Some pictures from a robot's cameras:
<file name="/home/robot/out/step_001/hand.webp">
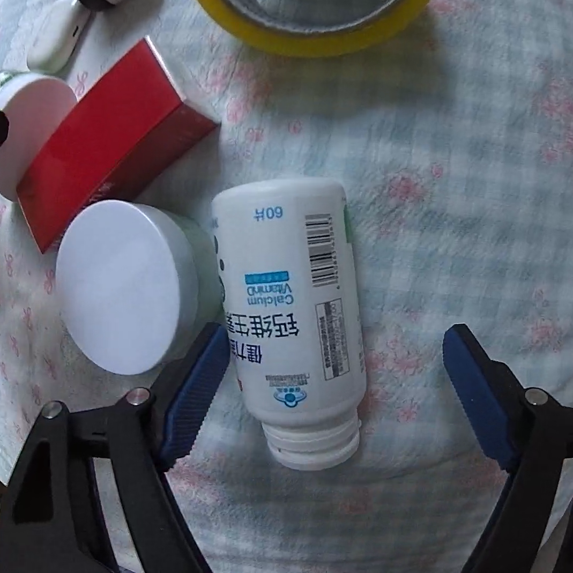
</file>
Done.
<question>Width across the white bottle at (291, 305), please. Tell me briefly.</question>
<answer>4.9 centimeters</answer>
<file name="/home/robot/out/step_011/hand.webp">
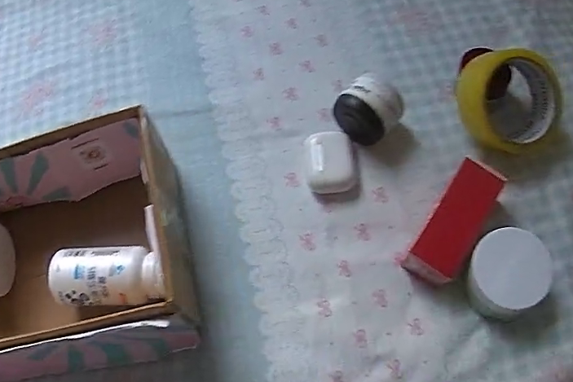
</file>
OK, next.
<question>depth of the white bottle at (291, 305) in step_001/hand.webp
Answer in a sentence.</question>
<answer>It's 10.4 centimeters away.</answer>
